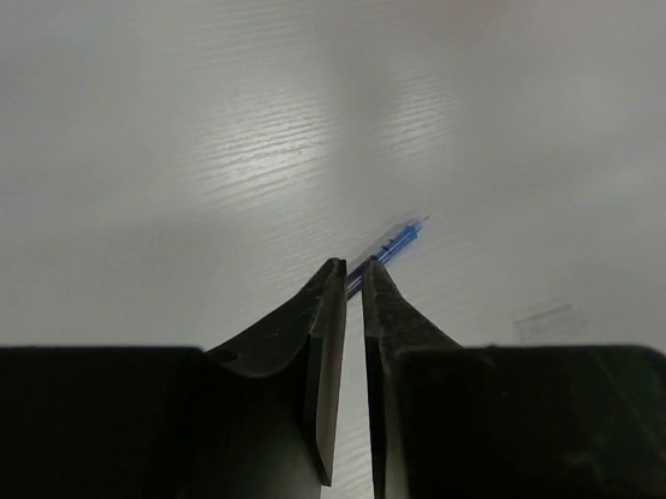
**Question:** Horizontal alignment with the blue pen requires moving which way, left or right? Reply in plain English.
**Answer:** Right.

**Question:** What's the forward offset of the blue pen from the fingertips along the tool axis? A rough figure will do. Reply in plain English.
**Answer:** 6 centimeters ahead.

